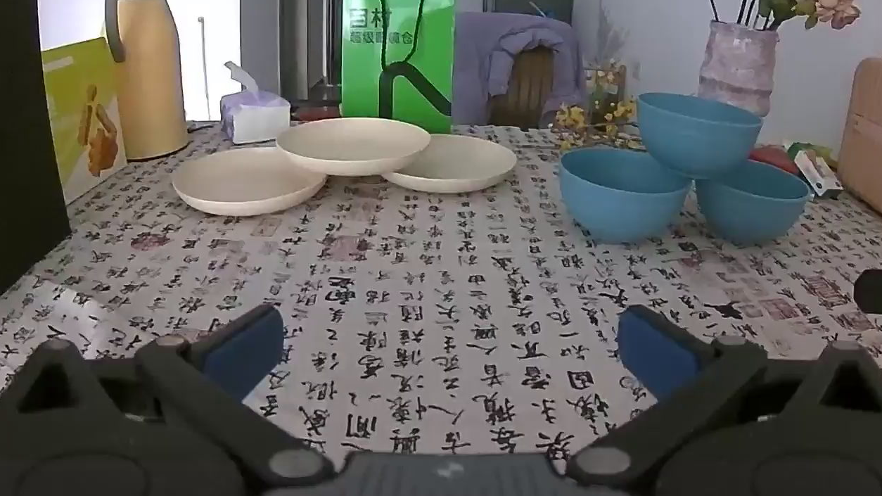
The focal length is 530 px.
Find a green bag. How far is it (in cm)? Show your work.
Location: (396, 55)
Opposite edges: (341, 49), (453, 53)
Span in pixels = √((453 - 341)² + (53 - 49)²) = 112 px
Actual span ≈ 18.1 cm
Depth = focal length · actual span / span in pixels = 530 · 18.1 / 112 = 85.7 cm
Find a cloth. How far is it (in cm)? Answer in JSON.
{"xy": [486, 40], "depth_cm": 155.1}
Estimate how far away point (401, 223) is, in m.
0.60
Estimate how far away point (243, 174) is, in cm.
70.5
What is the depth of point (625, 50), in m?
2.44
